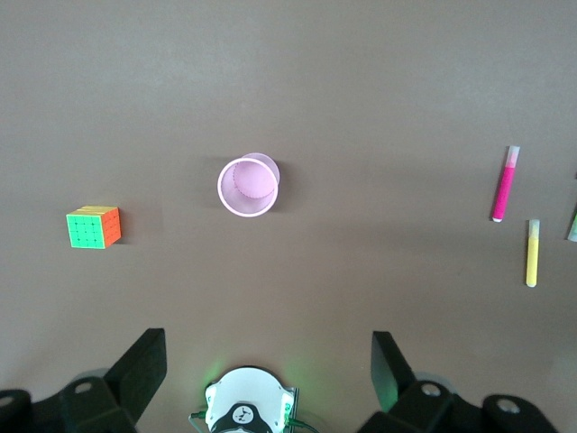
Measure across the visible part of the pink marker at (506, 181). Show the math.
Actual span ≈ 13.0 cm
Edge pixels: (497, 221), (515, 146)
Span in pixels = sqrt((515 - 497)^2 + (221 - 146)^2) = 77 px
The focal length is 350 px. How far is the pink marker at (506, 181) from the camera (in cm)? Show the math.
Depth = focal length * actual span / span in pixels = 350 * 13.0 / 77 = 59.1 cm
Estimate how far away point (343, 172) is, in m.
0.608
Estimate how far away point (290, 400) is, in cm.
73.7
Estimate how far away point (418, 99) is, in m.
0.568
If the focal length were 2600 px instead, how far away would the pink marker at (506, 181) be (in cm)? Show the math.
Depth = focal length * actual span / span in pixels = 2600 * 13.0 / 77 = 439.0 cm
